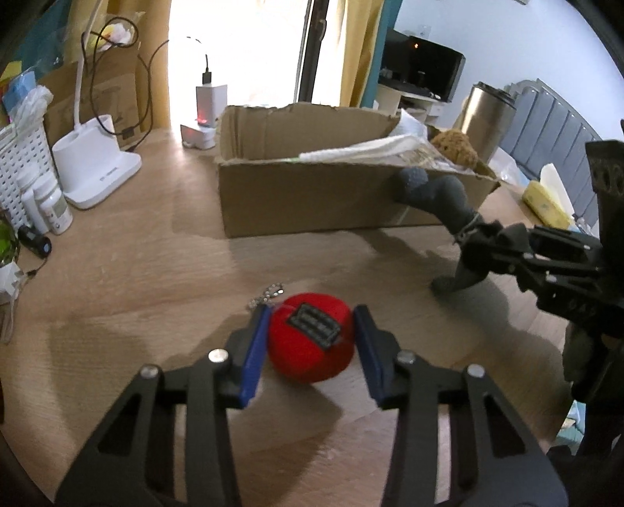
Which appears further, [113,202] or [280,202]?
[113,202]

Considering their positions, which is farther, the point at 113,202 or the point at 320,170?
the point at 113,202

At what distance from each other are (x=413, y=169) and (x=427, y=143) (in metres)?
0.110

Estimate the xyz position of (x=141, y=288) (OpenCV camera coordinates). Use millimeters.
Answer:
(-117, 25, 135)

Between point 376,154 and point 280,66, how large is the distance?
119.0 centimetres

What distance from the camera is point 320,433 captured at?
98 mm

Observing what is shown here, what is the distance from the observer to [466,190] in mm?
177

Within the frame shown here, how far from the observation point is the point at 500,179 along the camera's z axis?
358 millimetres

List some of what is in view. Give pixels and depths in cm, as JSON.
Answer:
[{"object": "red ball", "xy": [310, 343], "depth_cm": 10.4}]

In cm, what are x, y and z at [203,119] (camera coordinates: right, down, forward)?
(-13.9, -17.2, 25.4)

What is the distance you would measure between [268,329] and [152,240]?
12.9cm

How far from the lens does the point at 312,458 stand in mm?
88

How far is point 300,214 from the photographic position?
167 millimetres

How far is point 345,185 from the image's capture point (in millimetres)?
150

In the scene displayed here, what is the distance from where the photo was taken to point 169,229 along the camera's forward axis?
0.568 ft

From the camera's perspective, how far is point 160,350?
112 mm

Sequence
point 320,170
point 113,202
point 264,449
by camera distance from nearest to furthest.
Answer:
point 264,449 → point 320,170 → point 113,202

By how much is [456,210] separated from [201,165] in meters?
0.257
